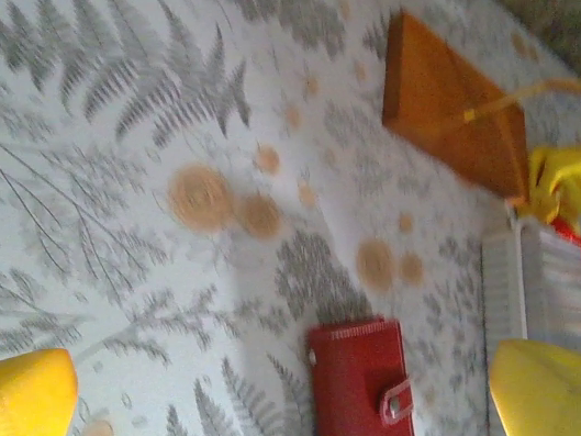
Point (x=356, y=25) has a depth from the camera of 37.0 centimeters.
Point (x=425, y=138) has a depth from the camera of 37.3 centimeters.
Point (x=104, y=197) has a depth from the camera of 21.6 centimeters.
